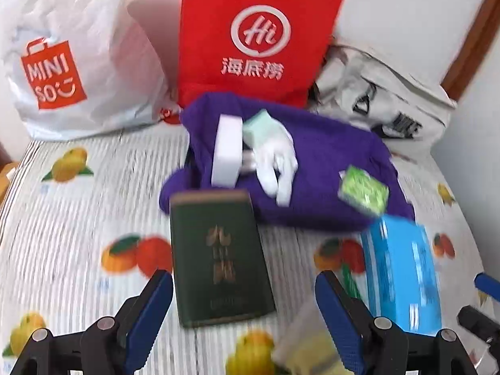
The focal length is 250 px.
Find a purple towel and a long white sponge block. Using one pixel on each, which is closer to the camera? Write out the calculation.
Purple towel: pixel (327, 145), depth ≈ 40.5 cm
Long white sponge block: pixel (227, 160), depth ≈ 27.4 cm
Compare the depths: 27.4 < 40.5
Closer to the camera: long white sponge block
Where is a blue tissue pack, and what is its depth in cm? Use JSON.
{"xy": [403, 292], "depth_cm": 22.1}
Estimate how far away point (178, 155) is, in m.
0.33
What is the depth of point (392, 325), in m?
0.07
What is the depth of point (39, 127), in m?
0.27
